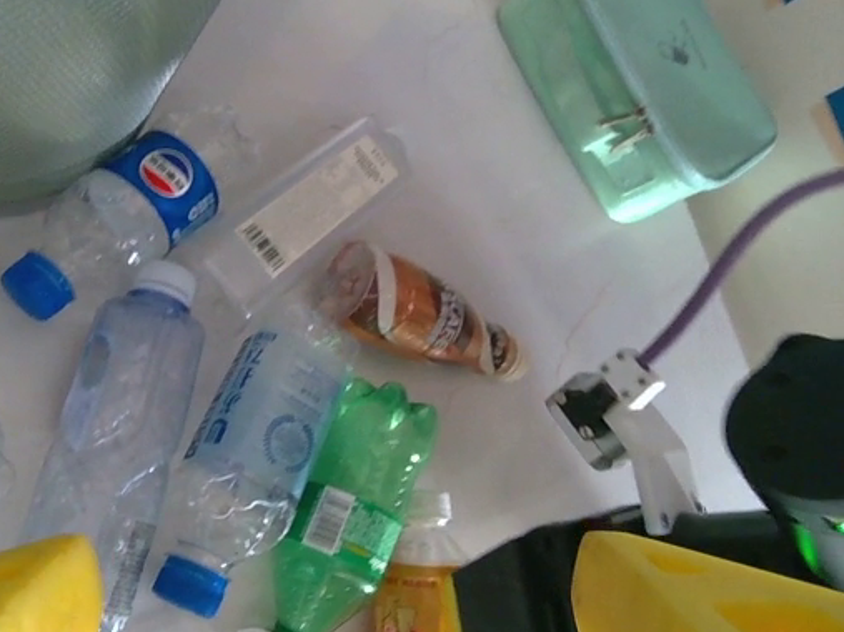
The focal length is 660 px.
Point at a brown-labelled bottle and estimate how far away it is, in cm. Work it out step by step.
Location: (425, 315)
Edge pixels: (408, 356), (439, 280)
Size in the image = √((439 − 408)² + (356 − 280)²) = 82 px
Physical size ≈ 5.0 cm
Depth = focal length × physical size / size in the image = 660 × 5.0 / 82 = 40.2 cm
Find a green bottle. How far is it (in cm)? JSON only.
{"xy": [350, 494], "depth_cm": 33.0}
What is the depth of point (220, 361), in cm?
35.0
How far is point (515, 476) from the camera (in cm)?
46.6
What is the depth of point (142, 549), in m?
0.29
